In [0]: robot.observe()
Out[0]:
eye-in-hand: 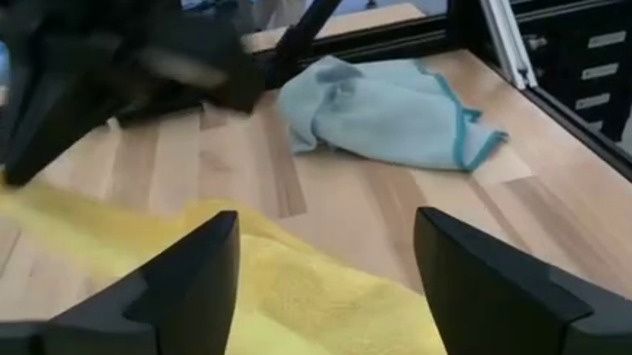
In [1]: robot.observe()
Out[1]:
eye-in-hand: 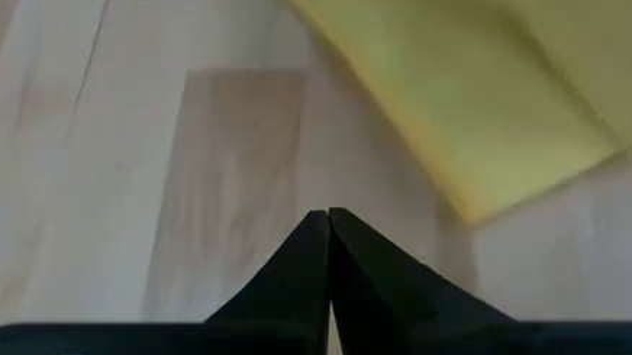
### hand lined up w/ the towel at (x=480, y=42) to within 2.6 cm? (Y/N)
N

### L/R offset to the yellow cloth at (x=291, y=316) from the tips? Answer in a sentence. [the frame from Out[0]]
The sideways correction needed to align the end effector with the yellow cloth at (x=291, y=316) is 0.4 cm left.

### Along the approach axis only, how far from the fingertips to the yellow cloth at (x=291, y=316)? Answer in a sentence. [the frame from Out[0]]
The gripper's remaining advance to be level with the yellow cloth at (x=291, y=316) is 14.1 cm.

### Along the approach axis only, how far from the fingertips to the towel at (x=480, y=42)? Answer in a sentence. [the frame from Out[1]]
Measured along the approach axis, the fingertips are short of the towel at (x=480, y=42) by 5.7 cm.

